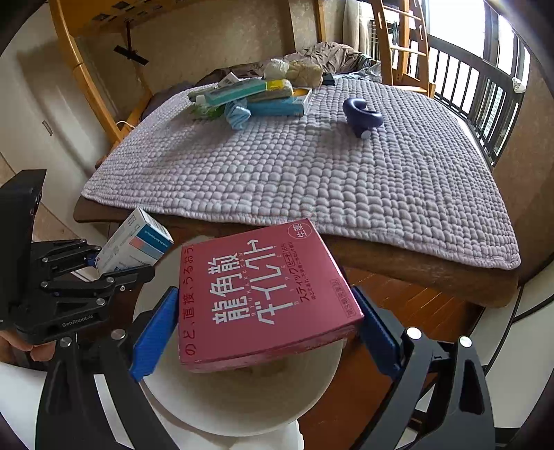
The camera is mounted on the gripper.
**Checking: how far is the point at (x=242, y=75) from my camera right now?**
Approximately 134.1cm

**Checking: how far is the point at (x=293, y=380) from my camera right now?**
Approximately 18.2cm

**Checking: how far is the point at (x=329, y=350) from my camera right now?**
Approximately 18.7cm

**Checking: how far is the point at (x=300, y=100) from my camera right now?**
Approximately 25.6cm

**Checking: how far is the point at (x=116, y=129) from my camera right now?**
Approximately 85.0cm

**Checking: how far is the point at (x=153, y=256) from my camera right now?**
Approximately 16.3cm

**What depth would a depth sensor at the camera report for the point at (x=252, y=400)?**
Approximately 18.0cm

**Distance between the point at (x=252, y=400) and the point at (x=242, y=75) please**
Approximately 184.0cm

